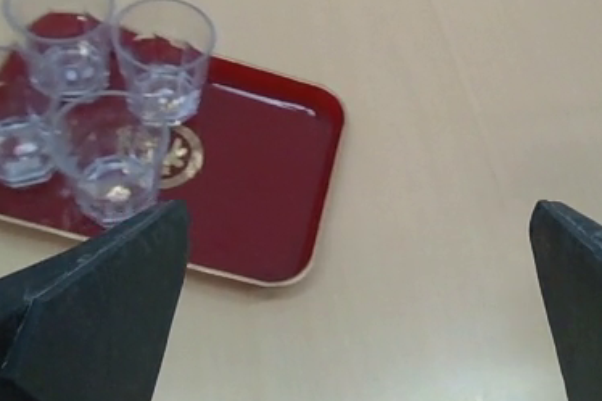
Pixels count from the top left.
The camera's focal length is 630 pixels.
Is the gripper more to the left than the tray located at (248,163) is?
no
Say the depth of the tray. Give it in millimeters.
445mm
